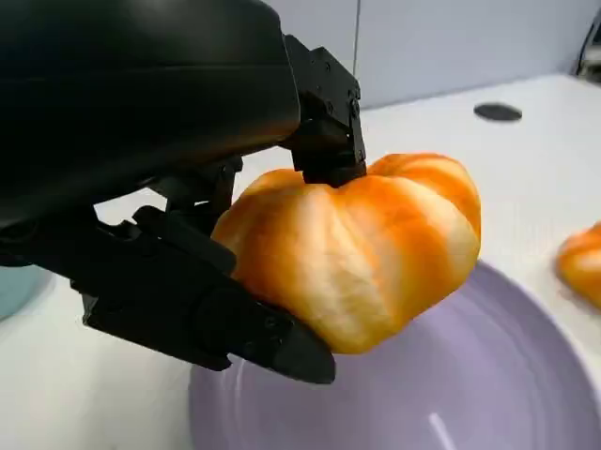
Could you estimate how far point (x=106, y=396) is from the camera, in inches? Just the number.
8

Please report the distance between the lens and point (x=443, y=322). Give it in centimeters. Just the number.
23

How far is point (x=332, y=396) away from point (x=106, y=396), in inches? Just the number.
5

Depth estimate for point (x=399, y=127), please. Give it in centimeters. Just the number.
45

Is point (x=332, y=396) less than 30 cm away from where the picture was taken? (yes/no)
Yes.

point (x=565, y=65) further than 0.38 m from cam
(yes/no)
Yes.

